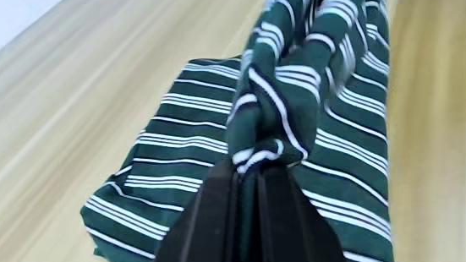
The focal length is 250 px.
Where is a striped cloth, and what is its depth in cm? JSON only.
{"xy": [299, 101], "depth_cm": 9.2}
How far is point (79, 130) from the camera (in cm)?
29.6
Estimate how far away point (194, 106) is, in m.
0.228
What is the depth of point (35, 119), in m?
0.343
